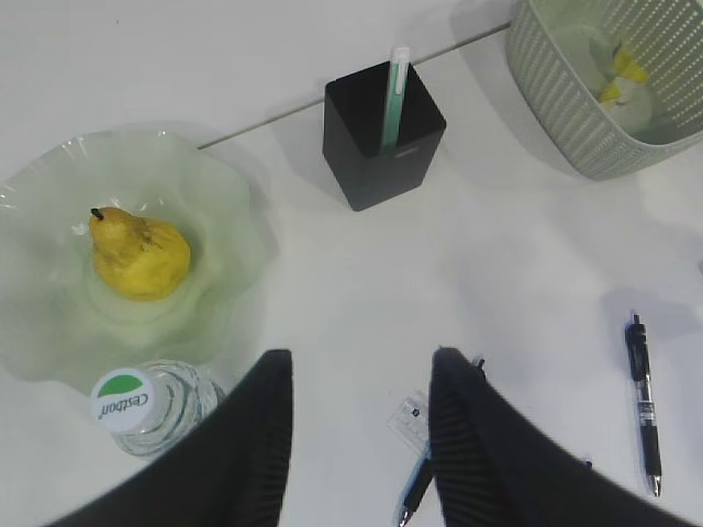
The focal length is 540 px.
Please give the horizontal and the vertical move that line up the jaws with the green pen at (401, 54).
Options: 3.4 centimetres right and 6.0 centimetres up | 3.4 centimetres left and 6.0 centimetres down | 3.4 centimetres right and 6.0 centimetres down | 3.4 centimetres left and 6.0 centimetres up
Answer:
3.4 centimetres right and 6.0 centimetres up
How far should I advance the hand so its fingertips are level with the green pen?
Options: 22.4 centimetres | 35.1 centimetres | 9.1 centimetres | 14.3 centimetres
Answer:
35.1 centimetres
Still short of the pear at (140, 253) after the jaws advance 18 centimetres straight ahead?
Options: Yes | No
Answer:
Yes
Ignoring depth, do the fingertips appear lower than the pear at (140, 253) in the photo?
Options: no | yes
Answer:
yes
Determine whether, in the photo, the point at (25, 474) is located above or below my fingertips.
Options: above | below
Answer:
below
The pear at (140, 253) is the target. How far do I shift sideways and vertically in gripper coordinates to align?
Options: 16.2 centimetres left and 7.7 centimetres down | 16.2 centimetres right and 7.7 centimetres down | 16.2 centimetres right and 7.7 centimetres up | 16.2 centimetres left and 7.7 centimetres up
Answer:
16.2 centimetres left and 7.7 centimetres down
